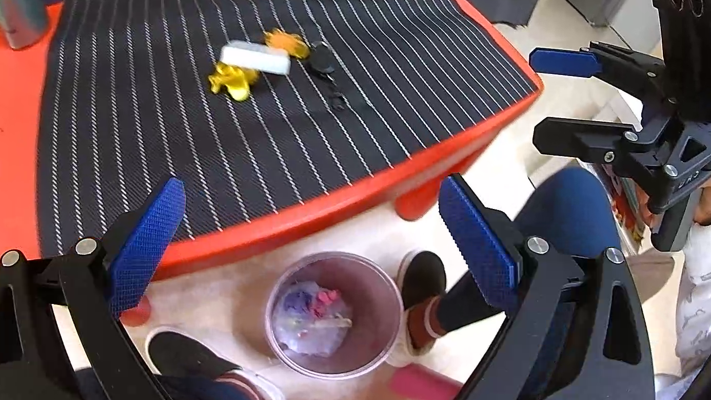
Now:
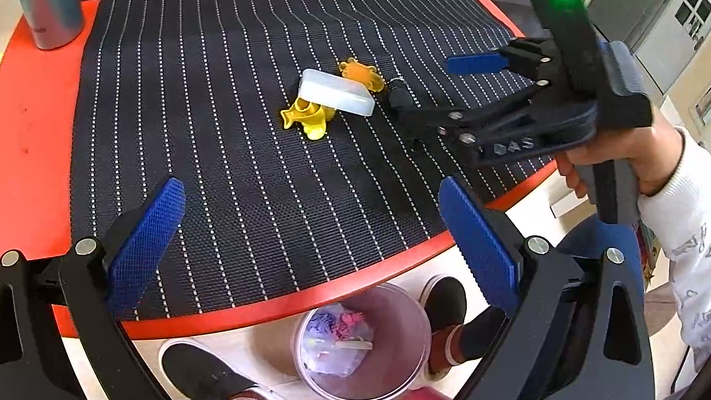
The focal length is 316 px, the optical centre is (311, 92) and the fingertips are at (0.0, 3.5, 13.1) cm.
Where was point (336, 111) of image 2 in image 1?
[257, 73]
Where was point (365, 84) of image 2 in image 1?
[288, 50]
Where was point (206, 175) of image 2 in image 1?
[146, 139]
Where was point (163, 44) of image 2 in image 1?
[115, 34]
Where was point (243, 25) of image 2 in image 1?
[182, 11]
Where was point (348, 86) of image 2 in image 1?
[269, 51]
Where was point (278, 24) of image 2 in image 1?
[213, 8]
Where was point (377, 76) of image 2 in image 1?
[301, 43]
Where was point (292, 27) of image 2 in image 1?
[225, 9]
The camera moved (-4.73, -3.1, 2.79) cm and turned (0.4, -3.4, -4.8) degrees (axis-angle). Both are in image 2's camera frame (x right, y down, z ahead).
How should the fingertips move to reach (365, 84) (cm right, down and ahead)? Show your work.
In image 1: (288, 50)
Lens distortion: small
Without the rotation = (288, 50) rotated by (-0.4, 3.4, 4.8) degrees = (310, 51)
Disparity in x = 310 − 365 = -55 px
Pixels from centre = 310 − 311 = -1 px
Depth = (focal length × move right − pixels from centre × move ahead) ÷ disparity = (316 × (-4.73) − (-1) × 2.79) ÷ (-55) = (-1494.68 − (-2.79)) ÷ (-55) = -1491.89 ÷ (-55) = 27.1 cm
Right of the camera = (x − centre x) × depth ÷ focal length = (365 − 311) × 27.1 ÷ 316 = 4.6 cm
Down from the camera = (y − centre y) × depth ÷ focal length = (84 − 92) × 27.1 ÷ 316 = -0.7 cm
Offset = (right, down, depth) − fingertips = (4.6, -0.7, 27.1) − (0.0, 3.5, 13.1) = (4.6, -4.2, 14.0) cm
Between the fingers? no
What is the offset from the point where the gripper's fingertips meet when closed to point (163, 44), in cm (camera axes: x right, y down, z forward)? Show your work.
In image 1: (115, 34)
Lens distortion: too large to triangulate
Depth by eye ≈ 26.2 cm
Right of the camera ≈ -13.4 cm
Down from the camera ≈ -4.4 cm
Offset = (right, down, depth) − fingertips = (-13.4, -4.4, 26.2) − (0.0, 3.5, 13.1) = (-13.4, -7.9, 13.1) cm
Between the fingers? no
